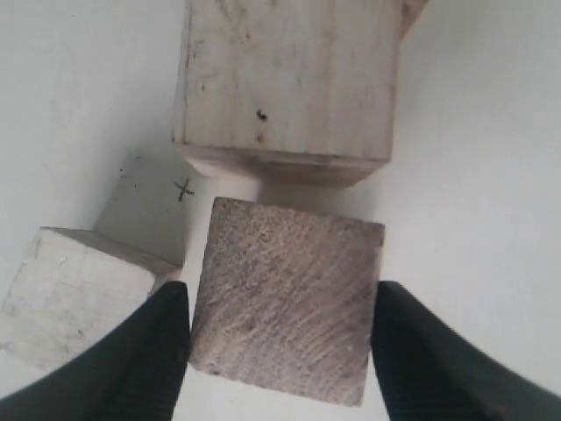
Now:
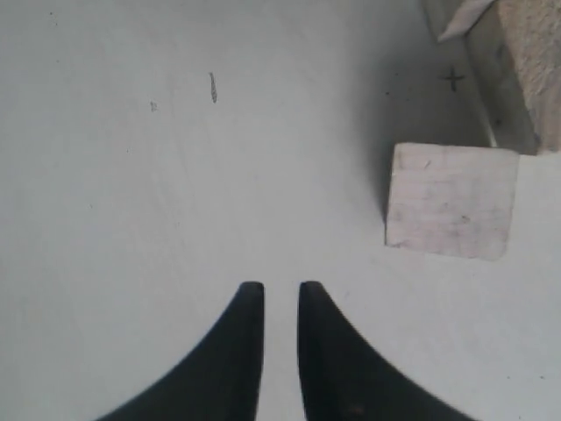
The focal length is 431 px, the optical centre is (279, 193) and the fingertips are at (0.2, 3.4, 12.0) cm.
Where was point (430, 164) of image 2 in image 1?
[66, 262]
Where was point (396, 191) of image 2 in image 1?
[21, 281]
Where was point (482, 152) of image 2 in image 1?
[121, 265]
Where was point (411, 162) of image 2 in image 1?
[48, 253]
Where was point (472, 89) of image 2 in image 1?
[195, 208]
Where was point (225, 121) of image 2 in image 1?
out of view
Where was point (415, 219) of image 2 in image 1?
[29, 320]
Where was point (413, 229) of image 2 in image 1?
[22, 331]
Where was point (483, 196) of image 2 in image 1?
[106, 313]
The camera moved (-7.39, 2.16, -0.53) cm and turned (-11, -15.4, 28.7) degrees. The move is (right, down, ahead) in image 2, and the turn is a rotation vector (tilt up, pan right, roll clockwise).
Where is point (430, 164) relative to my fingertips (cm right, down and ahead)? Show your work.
Match in image 1: (66, 262)
Lens distortion: small
Corrected for the turn = (66, 262) rotated by (11, 15.4, -28.7) degrees = (228, 236)
Disparity in x = 228 - 430 = -202 px
Pixels from centre = 228 - 279 = -51 px
Depth = (focal length × move right - pixels from centre × move ahead) / disparity = (431 × (-7.39) - (-51) × (-0.53)) / (-202) = (-3185.09 - 27.03) / (-202) = -3212.12 / (-202) = 15.9 cm
Right of the camera = (x - centre x) × depth / focal length = (430 - 279) × 15.9 / 431 = 5.6 cm
Down from the camera = (y - centre y) × depth / focal length = (164 - 193) × 15.9 / 431 = -1.1 cm
Offset = (right, down, depth) - fingertips = (5.6, -1.1, 15.9) - (0.2, 3.4, 12.0) = (5.4, -4.5, 3.9) cm
Between the fingers? no
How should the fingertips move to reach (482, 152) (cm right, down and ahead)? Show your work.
Match in image 1: (121, 265)
Lens distortion: small
Corrected for the turn = (121, 265) rotated by (11, 15.4, -28.7) degrees = (271, 218)
Disparity in x = 271 - 482 = -211 px
Pixels from centre = 271 - 279 = -8 px
Depth = (focal length × move right - pixels from centre × move ahead) / disparity = (431 × (-7.39) - (-8) × (-0.53)) / (-211) = (-3185.09 - 4.24) / (-211) = -3189.33 / (-211) = 15.1 cm
Right of the camera = (x - centre x) × depth / focal length = (482 - 279) × 15.1 / 431 = 7.1 cm
Down from the camera = (y - centre y) × depth / focal length = (152 - 193) × 15.1 / 431 = -1.4 cm
Offset = (right, down, depth) - fingertips = (7.1, -1.4, 15.1) - (0.2, 3.4, 12.0) = (6.9, -4.8, 3.1) cm
Between the fingers? no
